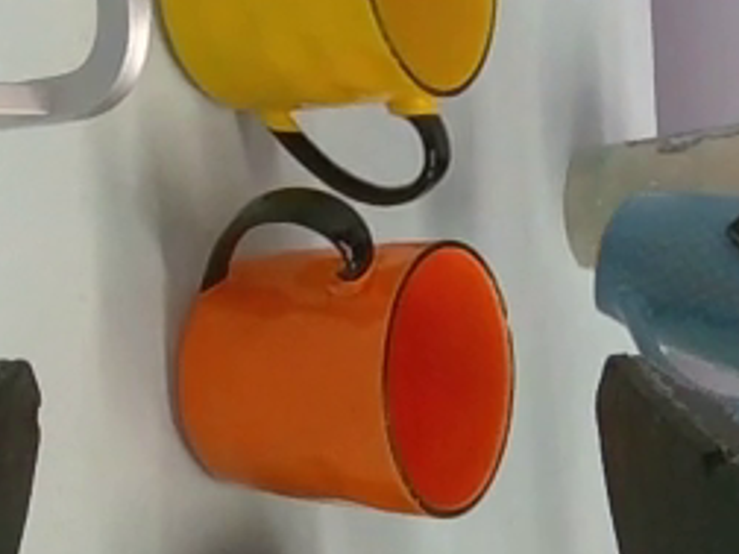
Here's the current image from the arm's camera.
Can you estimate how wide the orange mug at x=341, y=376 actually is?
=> I'd say 8.2 cm.
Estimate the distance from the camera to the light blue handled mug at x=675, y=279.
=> I'd say 47.0 cm.
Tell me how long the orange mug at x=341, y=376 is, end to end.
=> I'd guess 11.5 cm.
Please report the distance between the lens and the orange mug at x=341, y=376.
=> Around 33.9 cm.
